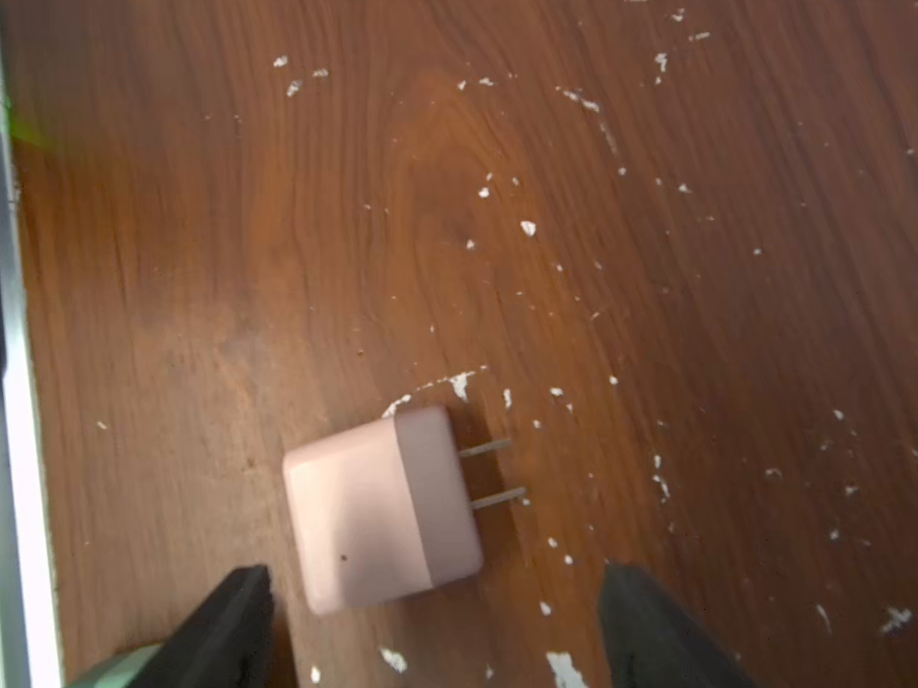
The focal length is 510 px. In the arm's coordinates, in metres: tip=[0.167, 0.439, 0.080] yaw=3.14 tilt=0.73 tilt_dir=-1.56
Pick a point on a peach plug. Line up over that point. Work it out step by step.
Peach plug: pixel (374, 508)
Where the gripper would land: (430, 566)
Offset right in the picture ~ -0.014 m
Offset up in the picture ~ 0.012 m
Picture right, in the arm's axes = (cos(yaw), sin(yaw)) = (cos(3.14), sin(3.14)) = (-1.000, 0.002)
Picture up, in the arm's axes = (-sin(yaw), cos(yaw)) = (-0.002, -1.000)
Move = offset right * picture right + offset up * picture up = -0.014 * (-1.000, 0.002) + 0.012 * (-0.002, -1.000) = (0.014, -0.012) m
Target = tip + move = (0.167, 0.439) + (0.014, -0.012) = (0.181, 0.427) m
Distance to move = sqrt(0.014**2 + (-0.012)**2) = 0.018 m
Lined up before the move (within 0.02 m)? 0.018 < 0.02, so yes
